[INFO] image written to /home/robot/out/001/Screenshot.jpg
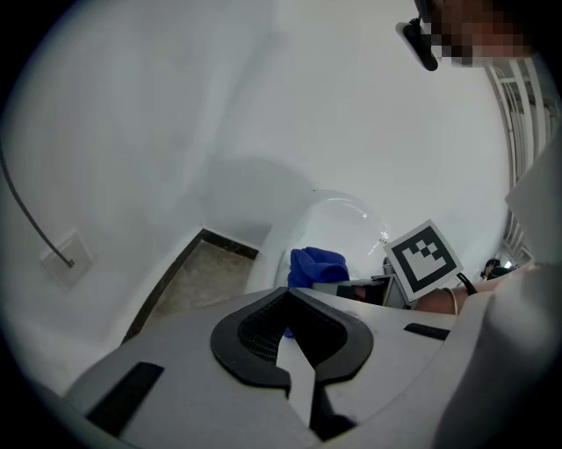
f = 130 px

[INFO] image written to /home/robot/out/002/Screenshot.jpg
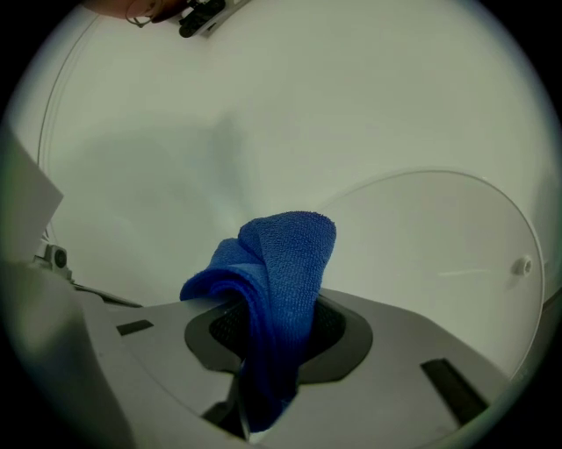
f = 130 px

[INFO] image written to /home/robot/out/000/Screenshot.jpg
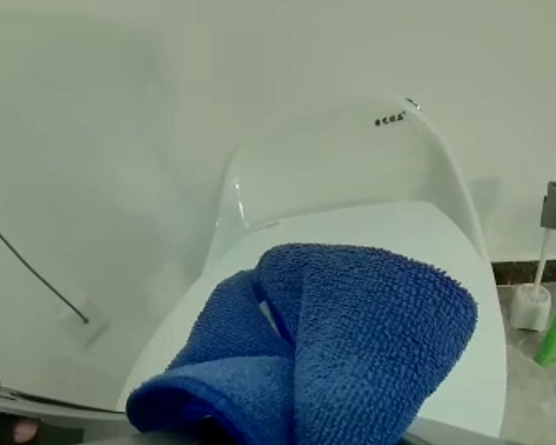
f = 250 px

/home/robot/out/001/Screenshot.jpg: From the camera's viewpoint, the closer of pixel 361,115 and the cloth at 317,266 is the cloth at 317,266.
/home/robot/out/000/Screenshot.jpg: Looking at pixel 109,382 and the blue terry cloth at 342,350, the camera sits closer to the blue terry cloth at 342,350.
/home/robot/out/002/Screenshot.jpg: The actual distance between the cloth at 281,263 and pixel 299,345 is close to 5.8 cm.
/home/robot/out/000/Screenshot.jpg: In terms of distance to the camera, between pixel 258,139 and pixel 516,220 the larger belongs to pixel 516,220.
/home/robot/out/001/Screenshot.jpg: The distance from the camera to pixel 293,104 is 41.2 cm.
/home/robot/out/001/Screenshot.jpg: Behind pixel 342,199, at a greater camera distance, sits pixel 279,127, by 16.1 cm.
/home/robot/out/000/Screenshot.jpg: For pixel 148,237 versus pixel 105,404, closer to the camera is pixel 105,404.
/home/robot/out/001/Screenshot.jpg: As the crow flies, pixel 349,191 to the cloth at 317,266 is 52.8 cm.
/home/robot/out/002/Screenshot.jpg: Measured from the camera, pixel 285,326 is 6.7 cm away.
